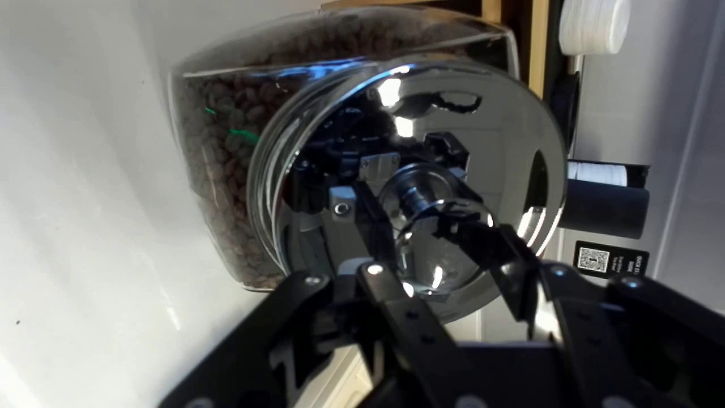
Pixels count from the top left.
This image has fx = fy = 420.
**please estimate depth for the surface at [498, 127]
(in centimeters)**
Approximately 18.2 cm.

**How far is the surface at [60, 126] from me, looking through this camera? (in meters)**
Approximately 0.212 m.

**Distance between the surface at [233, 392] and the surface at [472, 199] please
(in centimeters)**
Approximately 12.0 cm.

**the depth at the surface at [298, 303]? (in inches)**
Approximately 4.2 in.

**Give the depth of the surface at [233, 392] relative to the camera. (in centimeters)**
Approximately 8.0 cm.

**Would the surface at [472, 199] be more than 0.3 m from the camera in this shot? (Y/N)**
N.

